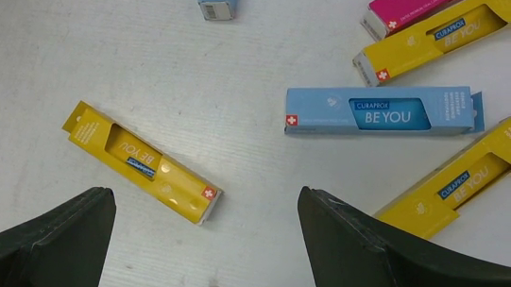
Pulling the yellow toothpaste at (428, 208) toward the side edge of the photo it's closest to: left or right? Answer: right
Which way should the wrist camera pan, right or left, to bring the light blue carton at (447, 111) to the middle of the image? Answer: right
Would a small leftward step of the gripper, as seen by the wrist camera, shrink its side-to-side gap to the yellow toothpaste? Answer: no
